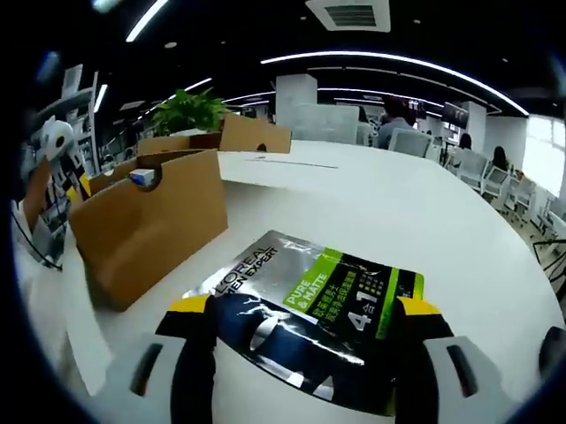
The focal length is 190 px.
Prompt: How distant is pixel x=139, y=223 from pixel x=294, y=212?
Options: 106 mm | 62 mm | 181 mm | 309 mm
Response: 181 mm

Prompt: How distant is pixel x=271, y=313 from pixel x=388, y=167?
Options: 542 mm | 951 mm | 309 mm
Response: 542 mm

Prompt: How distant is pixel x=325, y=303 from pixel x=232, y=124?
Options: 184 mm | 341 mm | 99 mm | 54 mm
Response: 184 mm

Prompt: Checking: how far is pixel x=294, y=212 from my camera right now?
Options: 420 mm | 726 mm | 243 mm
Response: 243 mm

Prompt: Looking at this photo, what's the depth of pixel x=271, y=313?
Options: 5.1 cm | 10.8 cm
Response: 10.8 cm

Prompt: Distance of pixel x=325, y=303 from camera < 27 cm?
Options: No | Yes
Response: Yes

